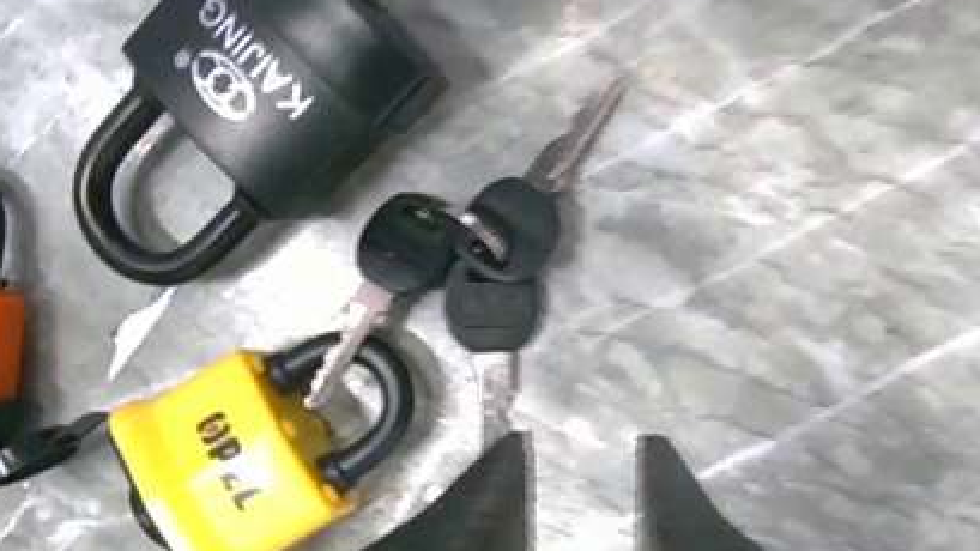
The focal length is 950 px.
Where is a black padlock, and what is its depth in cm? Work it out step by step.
Location: (281, 68)
Edges: (144, 22), (312, 209)
Span in pixels = √((312 - 144)² + (209 - 22)²) = 251 px
Real span ≈ 5.3 cm
Distance from the camera = focal length × real span / span in pixels = 950 × 5.3 / 251 = 20.1 cm
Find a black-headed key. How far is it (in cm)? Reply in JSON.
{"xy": [490, 315], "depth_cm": 21.9}
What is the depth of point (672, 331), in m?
0.22
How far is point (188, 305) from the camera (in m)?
0.23
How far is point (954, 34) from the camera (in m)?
0.21
